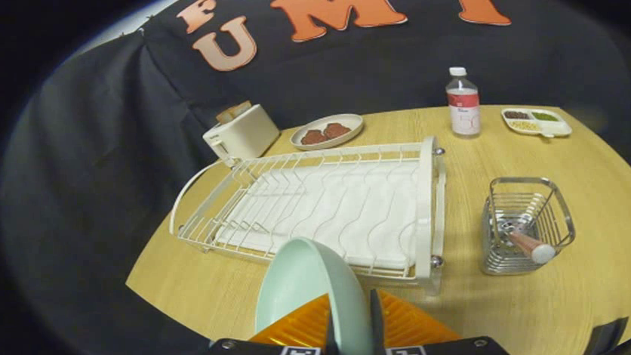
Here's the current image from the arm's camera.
the white toaster at pixel (241, 133) depth from viewpoint ... 61.9 cm.
camera depth of the surface at (153, 146) ... 88.9 cm.
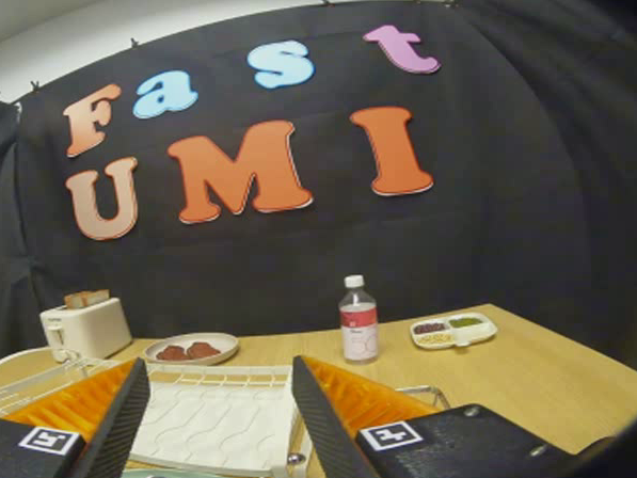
the surface at (94, 293) depth from viewpoint ... 63.2 cm.
camera depth of the surface at (196, 201) ... 81.5 cm.
